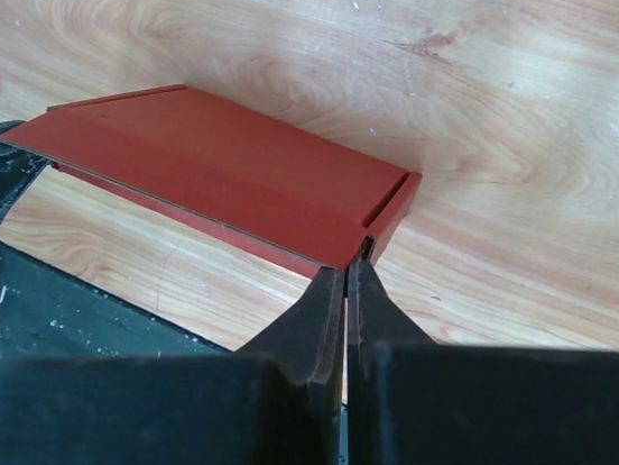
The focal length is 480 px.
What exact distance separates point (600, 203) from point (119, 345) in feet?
1.00

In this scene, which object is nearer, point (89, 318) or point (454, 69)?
point (454, 69)

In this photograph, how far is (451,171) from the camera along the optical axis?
0.694 feet

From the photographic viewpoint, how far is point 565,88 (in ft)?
0.59

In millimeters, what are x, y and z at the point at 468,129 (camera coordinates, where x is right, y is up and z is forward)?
(69, 44, 202)

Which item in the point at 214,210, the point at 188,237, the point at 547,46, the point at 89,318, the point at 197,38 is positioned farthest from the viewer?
the point at 89,318

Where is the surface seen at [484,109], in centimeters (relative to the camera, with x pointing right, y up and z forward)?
(7.4, 5.2, 19.6)

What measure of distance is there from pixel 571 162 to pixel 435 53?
2.85 inches

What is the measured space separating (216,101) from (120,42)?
0.07 metres

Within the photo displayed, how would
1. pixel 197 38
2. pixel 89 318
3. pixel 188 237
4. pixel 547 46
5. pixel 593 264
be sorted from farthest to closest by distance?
1. pixel 89 318
2. pixel 188 237
3. pixel 197 38
4. pixel 593 264
5. pixel 547 46

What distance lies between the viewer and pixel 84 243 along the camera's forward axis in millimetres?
320

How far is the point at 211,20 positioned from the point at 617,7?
0.17 m

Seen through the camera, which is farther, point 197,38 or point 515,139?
point 197,38

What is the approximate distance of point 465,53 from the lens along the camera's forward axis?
191 mm

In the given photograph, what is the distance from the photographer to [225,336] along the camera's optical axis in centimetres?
30.3

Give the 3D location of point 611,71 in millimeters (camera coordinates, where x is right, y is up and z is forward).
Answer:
(116, 62, 173)

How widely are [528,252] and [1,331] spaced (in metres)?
0.38

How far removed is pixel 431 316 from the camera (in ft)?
0.80

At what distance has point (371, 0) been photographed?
19.7 cm

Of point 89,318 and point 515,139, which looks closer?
point 515,139

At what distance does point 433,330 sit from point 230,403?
0.744 feet

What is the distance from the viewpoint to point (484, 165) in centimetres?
20.5

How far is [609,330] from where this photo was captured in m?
0.21
